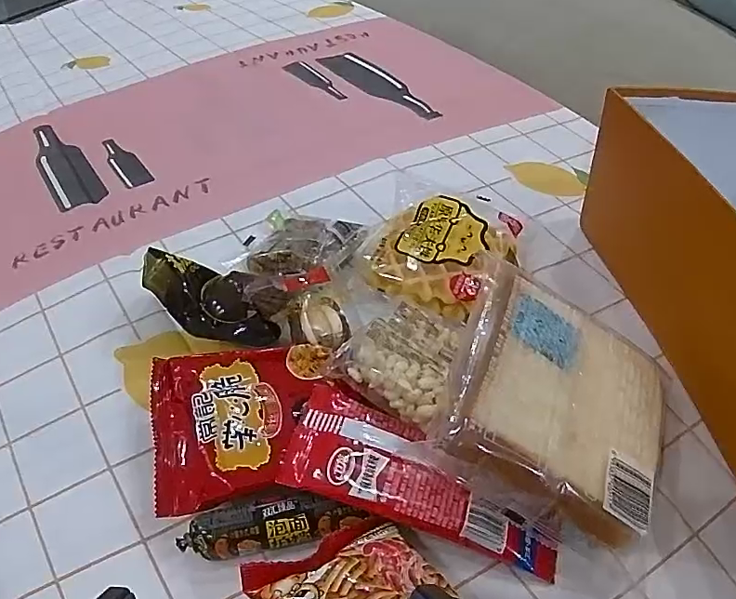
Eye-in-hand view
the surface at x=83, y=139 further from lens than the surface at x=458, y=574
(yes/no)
Yes
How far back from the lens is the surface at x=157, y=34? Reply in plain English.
I'd estimate 788 mm.
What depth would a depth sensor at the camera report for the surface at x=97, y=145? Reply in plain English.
Somewhere near 585 mm.
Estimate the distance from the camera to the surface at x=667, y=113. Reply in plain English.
Maybe 441 mm.
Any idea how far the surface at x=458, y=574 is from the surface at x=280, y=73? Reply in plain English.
Just about 537 mm.
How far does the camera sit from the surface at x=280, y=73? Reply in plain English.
Roughly 680 mm from the viewpoint.
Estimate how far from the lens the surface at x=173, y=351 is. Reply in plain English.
Maybe 395 mm.
